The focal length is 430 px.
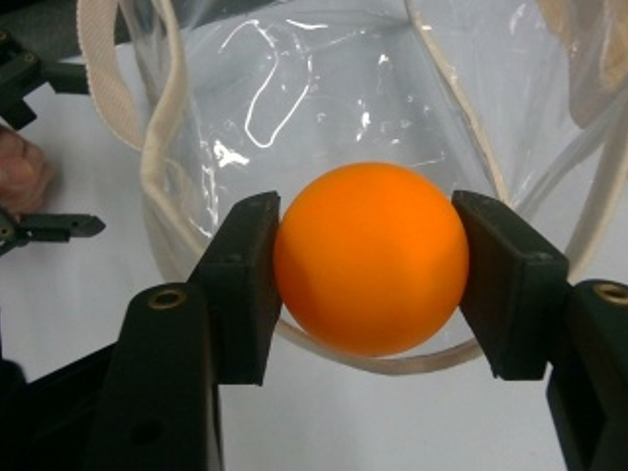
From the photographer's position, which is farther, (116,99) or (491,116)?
(491,116)

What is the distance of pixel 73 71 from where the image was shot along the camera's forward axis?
27.7 centimetres

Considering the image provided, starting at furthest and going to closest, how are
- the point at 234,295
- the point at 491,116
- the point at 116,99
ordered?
the point at 491,116 → the point at 116,99 → the point at 234,295

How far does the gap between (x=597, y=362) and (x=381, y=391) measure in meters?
0.249

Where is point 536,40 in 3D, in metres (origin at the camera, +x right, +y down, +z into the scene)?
(0.185, -0.162, 0.344)

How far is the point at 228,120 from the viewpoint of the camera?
1.173ft

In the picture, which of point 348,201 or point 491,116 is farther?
point 491,116

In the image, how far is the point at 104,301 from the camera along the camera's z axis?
0.329 m

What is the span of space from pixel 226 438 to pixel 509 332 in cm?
26.7

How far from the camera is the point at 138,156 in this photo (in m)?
0.357

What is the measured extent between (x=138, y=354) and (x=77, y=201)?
337 mm

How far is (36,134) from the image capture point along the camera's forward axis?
0.374 meters

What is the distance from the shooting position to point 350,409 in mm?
292

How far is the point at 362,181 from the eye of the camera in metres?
0.094

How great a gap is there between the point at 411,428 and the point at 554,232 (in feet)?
0.573

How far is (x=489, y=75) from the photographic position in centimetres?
34.0

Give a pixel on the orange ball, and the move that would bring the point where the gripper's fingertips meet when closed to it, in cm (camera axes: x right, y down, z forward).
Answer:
[371,258], offset (-0.3, -0.4, -2.7)

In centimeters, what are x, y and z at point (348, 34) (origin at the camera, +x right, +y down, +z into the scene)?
(3.0, -17.3, 36.5)
